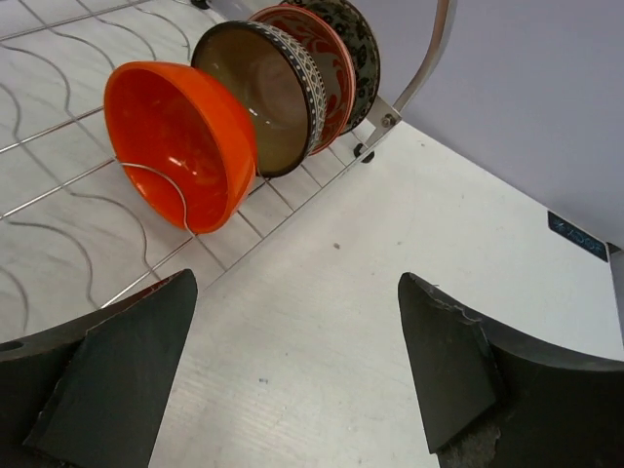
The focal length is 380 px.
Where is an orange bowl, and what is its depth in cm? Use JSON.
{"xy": [176, 124], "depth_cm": 25.9}
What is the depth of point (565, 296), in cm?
46.3
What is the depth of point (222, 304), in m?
0.302
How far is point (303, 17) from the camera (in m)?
0.271
